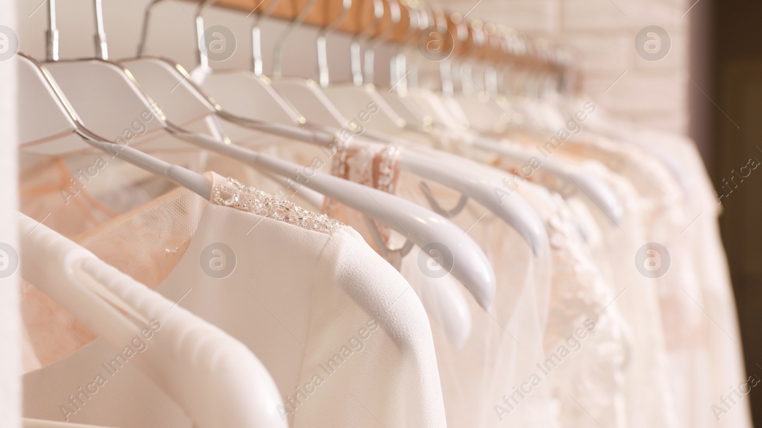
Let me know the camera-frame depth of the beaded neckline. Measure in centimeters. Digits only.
44.8
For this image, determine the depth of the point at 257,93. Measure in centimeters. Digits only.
65.8
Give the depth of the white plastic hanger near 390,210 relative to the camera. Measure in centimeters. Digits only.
48.0
